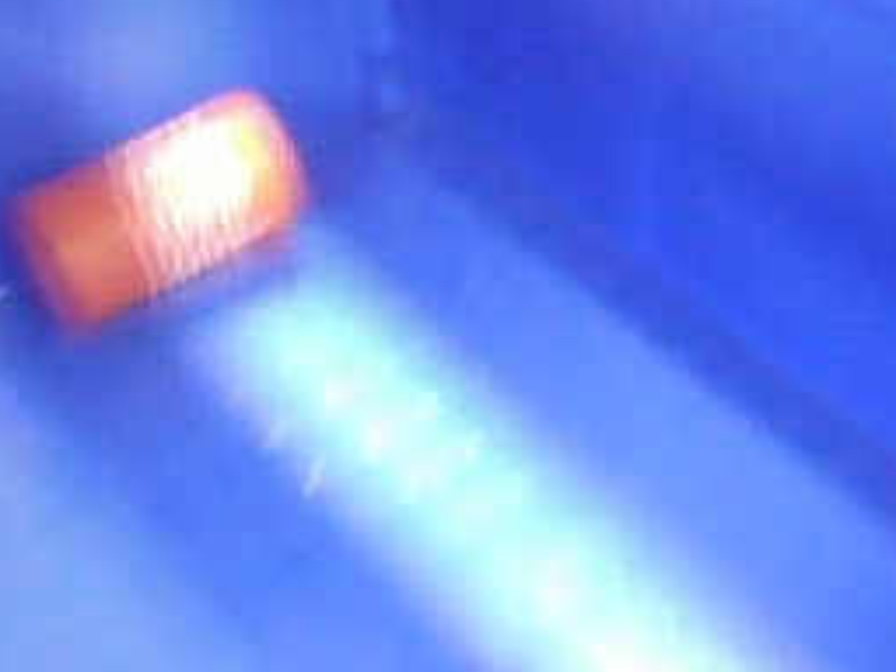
Q1. How long is the orange-red cylinder physically? [centimeters]
A1. 9.4 cm.

Q2. I'm curious how wide the orange-red cylinder is. [centimeters]
A2. 4.8 cm.

Q3. Report the depth value at the blue bin. [centimeters]
A3. 49.1 cm.

